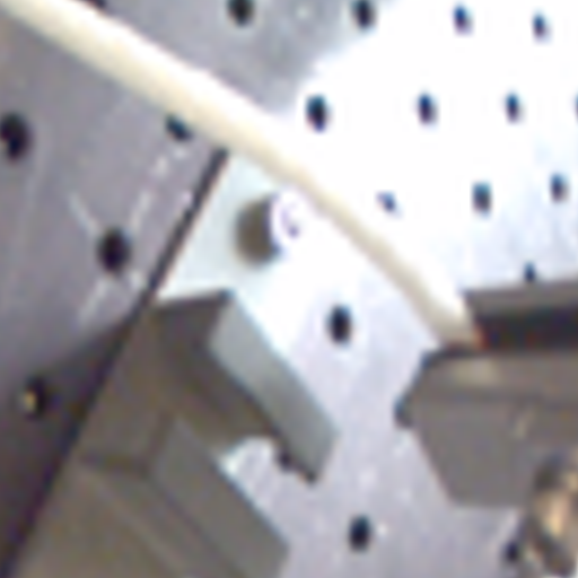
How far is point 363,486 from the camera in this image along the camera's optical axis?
7.83 inches

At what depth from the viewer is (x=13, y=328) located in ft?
0.50

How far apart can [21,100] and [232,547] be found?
0.07 meters

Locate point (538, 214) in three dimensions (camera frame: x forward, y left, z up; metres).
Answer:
(0.245, -0.068, 0.016)

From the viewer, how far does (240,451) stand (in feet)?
0.58

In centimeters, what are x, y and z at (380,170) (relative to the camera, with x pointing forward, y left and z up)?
(20.7, -2.1, 2.0)

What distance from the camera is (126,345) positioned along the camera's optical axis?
0.16m

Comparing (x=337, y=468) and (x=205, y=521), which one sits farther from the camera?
(x=337, y=468)

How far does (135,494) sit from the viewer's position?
146mm

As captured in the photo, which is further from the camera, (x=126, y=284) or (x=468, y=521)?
(x=468, y=521)

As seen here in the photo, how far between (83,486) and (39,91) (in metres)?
0.05

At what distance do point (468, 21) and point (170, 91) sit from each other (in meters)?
0.12

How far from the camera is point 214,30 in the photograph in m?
0.18

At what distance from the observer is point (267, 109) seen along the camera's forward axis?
187mm

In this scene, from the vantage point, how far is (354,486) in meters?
0.20

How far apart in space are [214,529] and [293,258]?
0.06 metres

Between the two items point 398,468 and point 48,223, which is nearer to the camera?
point 48,223

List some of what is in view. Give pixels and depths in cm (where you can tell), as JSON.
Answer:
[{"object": "blocky grey fixture", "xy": [179, 486], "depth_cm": 13.7}, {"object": "cable", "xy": [126, 65]}]
